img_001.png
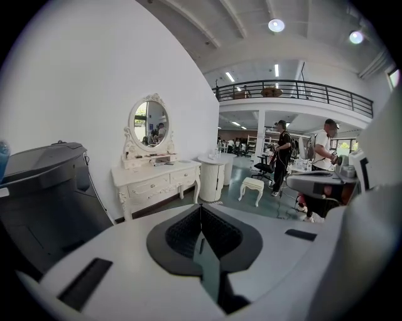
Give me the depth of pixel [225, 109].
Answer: 13.0 ft
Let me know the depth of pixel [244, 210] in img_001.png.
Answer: 4.5 ft
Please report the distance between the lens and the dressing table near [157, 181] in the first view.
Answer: 2.7 ft
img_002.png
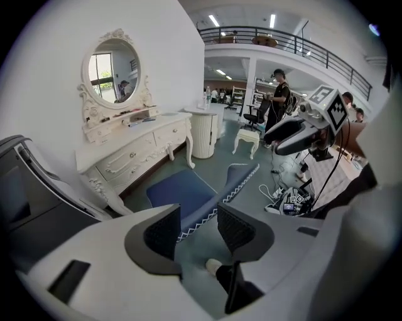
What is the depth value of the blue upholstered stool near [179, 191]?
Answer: 2.0 ft
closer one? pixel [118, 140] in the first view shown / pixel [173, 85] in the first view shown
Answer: Pixel [118, 140] in the first view shown
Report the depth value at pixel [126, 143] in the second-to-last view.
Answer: 2.8 ft
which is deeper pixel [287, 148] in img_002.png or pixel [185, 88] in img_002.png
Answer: Pixel [185, 88] in img_002.png
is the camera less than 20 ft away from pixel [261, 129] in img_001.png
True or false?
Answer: True
